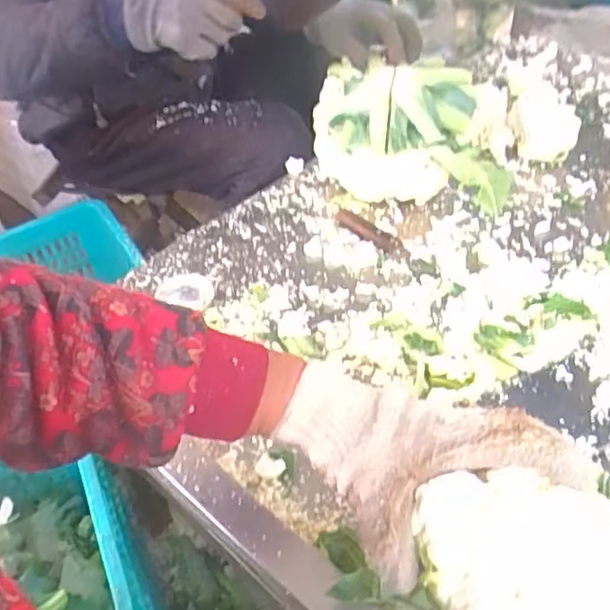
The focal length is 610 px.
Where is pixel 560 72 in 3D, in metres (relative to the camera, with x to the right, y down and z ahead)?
(0.452, -0.413, 1.084)

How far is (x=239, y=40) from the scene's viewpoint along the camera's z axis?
3.730 feet

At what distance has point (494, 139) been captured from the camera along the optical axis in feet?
2.969

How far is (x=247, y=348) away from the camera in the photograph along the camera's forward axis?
15.60 inches

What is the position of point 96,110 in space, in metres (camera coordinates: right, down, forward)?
(-0.314, -0.294, 0.921)

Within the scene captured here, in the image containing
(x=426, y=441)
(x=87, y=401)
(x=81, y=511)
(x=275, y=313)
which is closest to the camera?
(x=87, y=401)

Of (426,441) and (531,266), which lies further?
(531,266)

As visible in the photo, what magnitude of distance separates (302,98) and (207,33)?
0.553 metres

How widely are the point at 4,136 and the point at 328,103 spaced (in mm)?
1004

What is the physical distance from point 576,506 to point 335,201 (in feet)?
1.801

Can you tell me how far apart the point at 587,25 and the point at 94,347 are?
1.169 m

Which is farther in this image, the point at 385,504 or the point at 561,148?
the point at 561,148

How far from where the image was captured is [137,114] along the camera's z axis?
925 millimetres

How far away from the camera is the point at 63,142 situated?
0.972 m

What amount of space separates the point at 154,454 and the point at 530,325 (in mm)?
420

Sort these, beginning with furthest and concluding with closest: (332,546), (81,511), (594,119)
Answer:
(594,119)
(81,511)
(332,546)

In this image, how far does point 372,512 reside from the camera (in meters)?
0.358

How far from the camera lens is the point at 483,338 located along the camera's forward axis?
613 mm

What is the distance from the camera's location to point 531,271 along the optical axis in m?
0.703

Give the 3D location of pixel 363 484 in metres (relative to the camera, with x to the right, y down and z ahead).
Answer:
(0.035, 0.106, 0.361)

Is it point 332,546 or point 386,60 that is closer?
point 332,546

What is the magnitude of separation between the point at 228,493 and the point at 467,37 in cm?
183.1

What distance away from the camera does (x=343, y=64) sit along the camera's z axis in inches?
30.98
